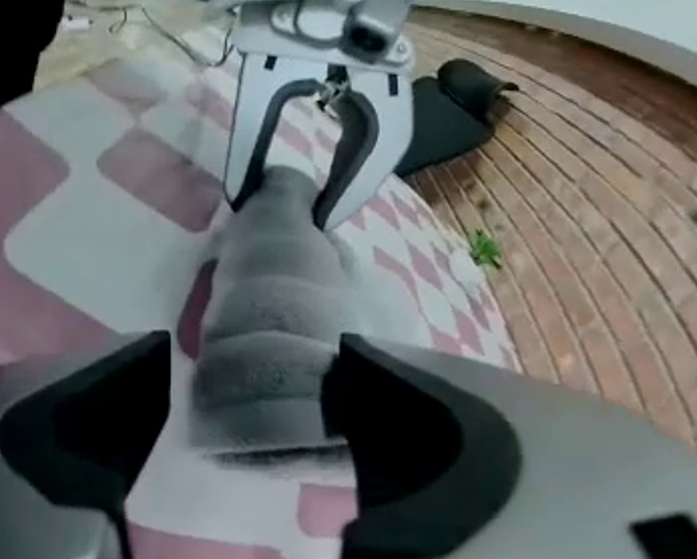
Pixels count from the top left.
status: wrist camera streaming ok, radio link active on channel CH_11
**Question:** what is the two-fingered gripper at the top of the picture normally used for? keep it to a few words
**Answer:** grabbing and holding things

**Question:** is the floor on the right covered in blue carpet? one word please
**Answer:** no

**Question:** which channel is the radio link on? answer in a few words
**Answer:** CH_11

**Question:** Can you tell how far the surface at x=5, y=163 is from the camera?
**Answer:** about 7.8 cm

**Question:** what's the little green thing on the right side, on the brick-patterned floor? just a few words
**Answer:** a small leafy plant

